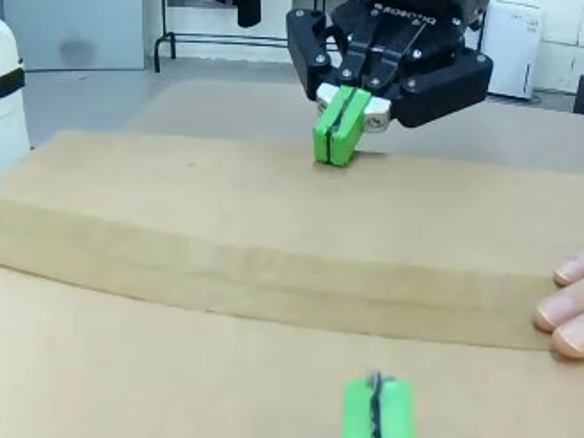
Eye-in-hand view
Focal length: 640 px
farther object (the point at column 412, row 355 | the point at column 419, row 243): point at column 419, row 243
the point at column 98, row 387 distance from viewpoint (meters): 0.164
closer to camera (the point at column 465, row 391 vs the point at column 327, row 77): point at column 465, row 391
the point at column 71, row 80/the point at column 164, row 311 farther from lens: point at column 71, row 80
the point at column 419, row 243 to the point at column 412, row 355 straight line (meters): 0.082
